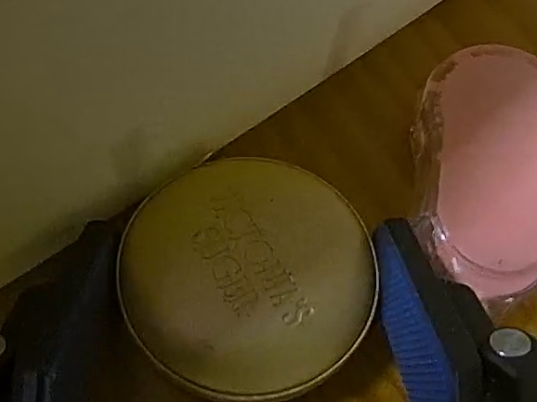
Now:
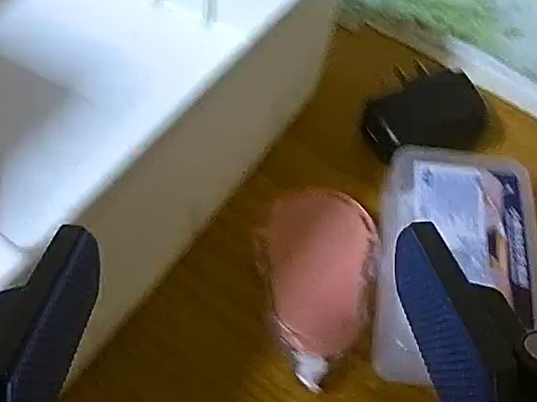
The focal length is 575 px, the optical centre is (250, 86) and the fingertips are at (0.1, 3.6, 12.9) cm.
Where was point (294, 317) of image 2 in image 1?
[461, 226]
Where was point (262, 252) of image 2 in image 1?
[431, 114]
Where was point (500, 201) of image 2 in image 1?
out of view
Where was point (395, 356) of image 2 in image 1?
out of view
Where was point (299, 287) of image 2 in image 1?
[477, 182]
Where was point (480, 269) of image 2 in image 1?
out of view
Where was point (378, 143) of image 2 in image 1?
out of view
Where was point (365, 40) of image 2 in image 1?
out of view
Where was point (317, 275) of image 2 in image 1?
[504, 172]
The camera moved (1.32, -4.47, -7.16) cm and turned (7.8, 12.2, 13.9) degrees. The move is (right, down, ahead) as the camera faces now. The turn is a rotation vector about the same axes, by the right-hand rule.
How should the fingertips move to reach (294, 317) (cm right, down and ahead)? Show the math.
In image 1: (461, 226)
Lens distortion: too large to triangulate
Estimated depth ≈ 19.4 cm
Right of the camera ≈ 1.6 cm
Down from the camera ≈ 8.3 cm
From the fingertips = (right, down, depth) − fingertips = (1.6, 8.3, 19.4) − (0.1, 3.6, 12.9) = (1.5, 4.7, 6.5) cm
Is that point where the fingertips would close? no
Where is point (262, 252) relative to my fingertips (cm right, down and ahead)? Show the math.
In image 1: (431, 114)
Lens distortion: small
Corrected for the turn = (431, 114) rotated by (-7.8, -12.2, -13.9) degrees = (316, 161)
Parallax in y = 161 − 252 = -91 px
Pixels from centre = 161 − 86 = 75 px
Depth = (focal length × move down − pixels from centre × move ahead) ÷ parallax = (575 × (-4.47) − 75 × (-7.16)) ÷ (-91) = (-2570.25 − (-537)) ÷ (-91) = -2033.25 ÷ (-91) = 22.3 cm
Right of the camera ≈ 0.5 cm
Down from the camera ≈ 6.6 cm
From the fingertips = (right, down, depth) − fingertips = (0.5, 6.6, 22.3) − (0.1, 3.6, 12.9) = (0.4, 3.0, 9.4) cm
Is that point where the fingertips would close? no
